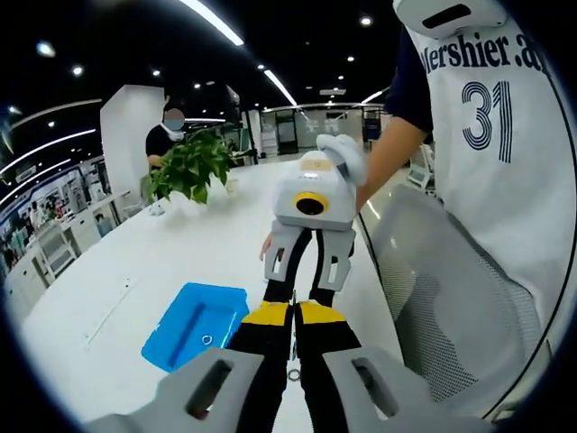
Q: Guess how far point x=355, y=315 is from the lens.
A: about 10.3 in
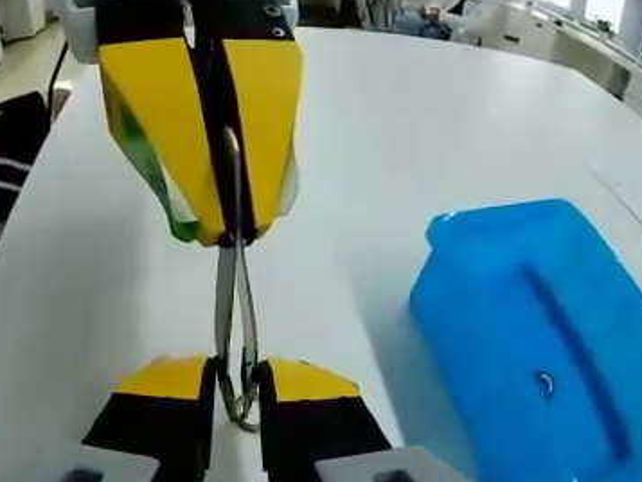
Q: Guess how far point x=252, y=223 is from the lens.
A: about 3.2 in
